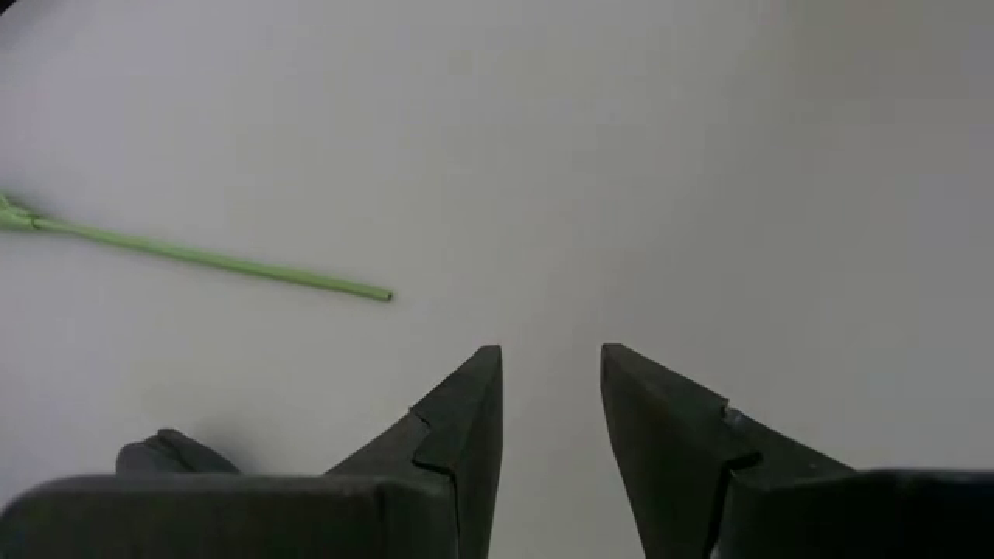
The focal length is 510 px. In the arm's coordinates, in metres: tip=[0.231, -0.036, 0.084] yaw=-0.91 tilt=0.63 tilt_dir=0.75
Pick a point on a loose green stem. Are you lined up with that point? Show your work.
Loose green stem: pixel (202, 260)
Spot straight below the gripper: (543, 397)
Error right in the picture ≈ -0.157 m
Error up in the picture ≈ 0.064 m
Picture right, in the arm's axes = (cos(yaw), sin(yaw)) = (cos(-0.91), sin(-0.91)) = (0.614, -0.790)
Picture up, in the arm's axes = (-sin(yaw), cos(yaw)) = (0.790, 0.614)
Move = error right * picture right + error up * picture up = -0.157 * (0.614, -0.790) + 0.064 * (0.790, 0.614) = (-0.046, 0.163) m
Target = tip + move = (0.231, -0.036) + (-0.046, 0.163) = (0.185, 0.127) m
Distance to move = sqrt((-0.046)^2 + 0.163^2) = 0.169 m
Lined up (within 0.02 m)? 0.169 >= 0.02, so no
